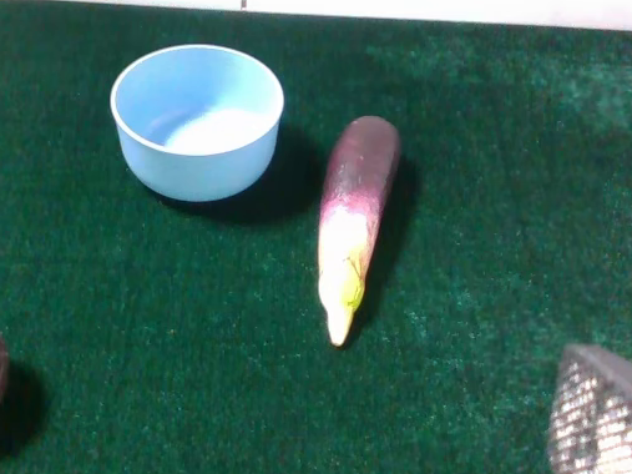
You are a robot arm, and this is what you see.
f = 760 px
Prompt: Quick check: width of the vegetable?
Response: Something like 36 mm.

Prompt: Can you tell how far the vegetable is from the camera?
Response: Estimated at 469 mm.

